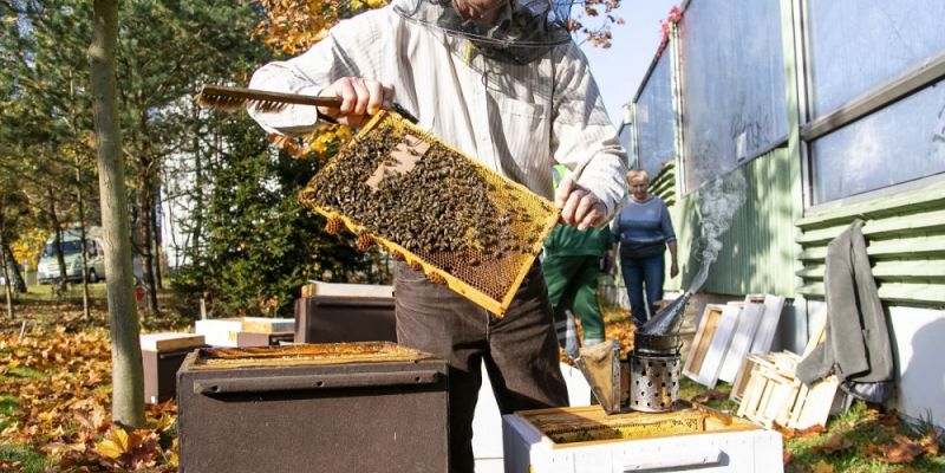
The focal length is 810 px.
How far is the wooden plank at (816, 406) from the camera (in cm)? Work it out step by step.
Edge pixels: (835, 376), (788, 427)
True size: about 39.0 cm
Apparent size = sqrt((835 - 788)^2 + (427 - 376)^2) = 69 px
Depth = focal length * true size / apparent size = 810 * 39.0 / 69 = 457.8 cm
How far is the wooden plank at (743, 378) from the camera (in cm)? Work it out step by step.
Edge pixels: (752, 354), (734, 401)
True size: about 34.7 cm
Apparent size = sqrt((752 - 734)^2 + (401 - 354)^2) = 50 px
Depth = focal length * true size / apparent size = 810 * 34.7 / 50 = 562.1 cm
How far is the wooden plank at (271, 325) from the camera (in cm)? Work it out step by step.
Edge pixels: (241, 324), (294, 326)
True size: about 38.8 cm
Apparent size = sqrt((294 - 241)^2 + (326 - 324)^2) = 53 px
Depth = focal length * true size / apparent size = 810 * 38.8 / 53 = 593.0 cm
